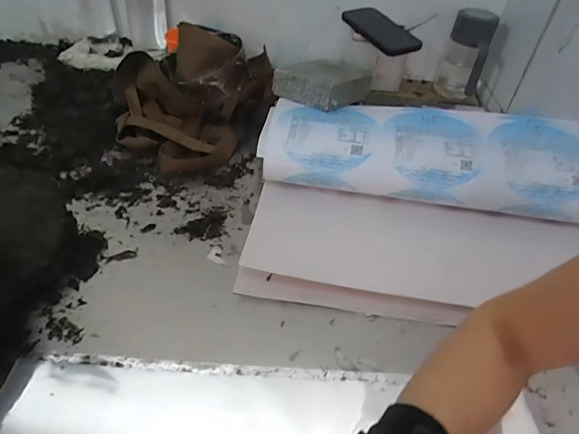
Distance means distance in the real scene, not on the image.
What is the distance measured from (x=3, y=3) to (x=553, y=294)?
1.11 metres

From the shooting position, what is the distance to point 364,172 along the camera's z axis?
0.61 meters

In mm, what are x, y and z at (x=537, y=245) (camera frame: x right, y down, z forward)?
(376, 42, 638)

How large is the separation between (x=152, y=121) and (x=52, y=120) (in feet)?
0.59

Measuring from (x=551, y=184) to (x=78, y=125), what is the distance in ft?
2.46

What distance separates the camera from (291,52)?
39.76 inches

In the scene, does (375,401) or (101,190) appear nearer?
(375,401)

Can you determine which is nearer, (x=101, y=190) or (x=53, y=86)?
(x=101, y=190)

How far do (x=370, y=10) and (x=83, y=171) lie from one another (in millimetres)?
601

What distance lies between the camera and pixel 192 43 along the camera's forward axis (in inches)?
30.24

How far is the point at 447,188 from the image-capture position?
60.9cm

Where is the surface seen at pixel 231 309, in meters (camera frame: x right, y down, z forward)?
(-0.067, 0.107, 0.488)

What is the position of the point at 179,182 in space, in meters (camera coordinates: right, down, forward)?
(-0.168, -0.053, 0.646)

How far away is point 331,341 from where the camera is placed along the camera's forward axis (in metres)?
0.46

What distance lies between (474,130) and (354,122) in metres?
0.19

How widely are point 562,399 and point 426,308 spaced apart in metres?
0.16

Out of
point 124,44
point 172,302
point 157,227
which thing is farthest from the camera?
point 124,44

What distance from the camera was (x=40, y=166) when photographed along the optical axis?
0.63 m

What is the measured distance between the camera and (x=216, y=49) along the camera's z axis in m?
0.76

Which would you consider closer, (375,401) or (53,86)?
(375,401)

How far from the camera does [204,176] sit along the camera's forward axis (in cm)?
66.6

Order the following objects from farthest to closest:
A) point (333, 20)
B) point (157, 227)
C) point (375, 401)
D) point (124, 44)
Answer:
point (124, 44) > point (333, 20) > point (157, 227) > point (375, 401)

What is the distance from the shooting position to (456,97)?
866 millimetres
